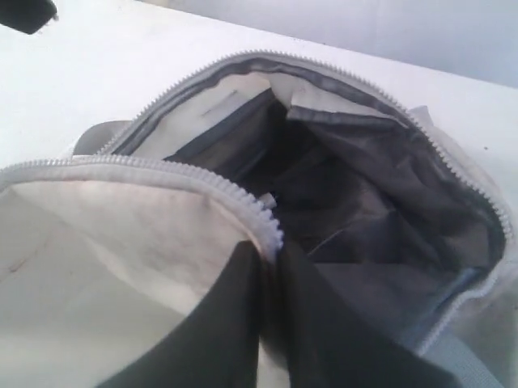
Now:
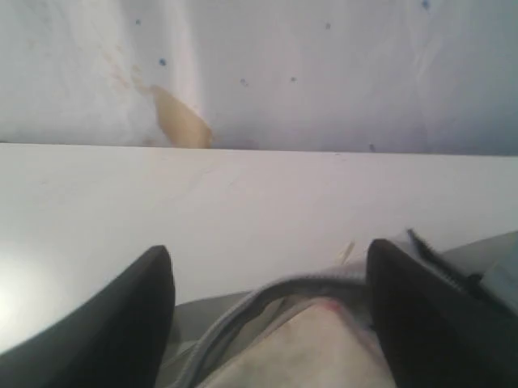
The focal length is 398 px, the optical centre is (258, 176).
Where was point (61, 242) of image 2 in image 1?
out of view
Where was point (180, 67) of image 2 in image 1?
out of view
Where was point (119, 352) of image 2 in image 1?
on the gripper
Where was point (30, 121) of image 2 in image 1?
out of view
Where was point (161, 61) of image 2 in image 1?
out of view
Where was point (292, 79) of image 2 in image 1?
out of view
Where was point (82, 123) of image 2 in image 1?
out of view
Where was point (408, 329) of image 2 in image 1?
on the gripper
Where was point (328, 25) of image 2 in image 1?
out of view
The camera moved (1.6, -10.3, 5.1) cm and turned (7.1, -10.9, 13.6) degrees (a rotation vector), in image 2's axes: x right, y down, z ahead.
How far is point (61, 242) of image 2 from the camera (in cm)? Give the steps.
In image 1: out of view, so can't triangulate
Depth by eye ≈ 57.0 cm
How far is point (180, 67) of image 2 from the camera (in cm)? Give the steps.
In image 1: out of view, so can't triangulate
Depth by eye ≈ 55.9 cm
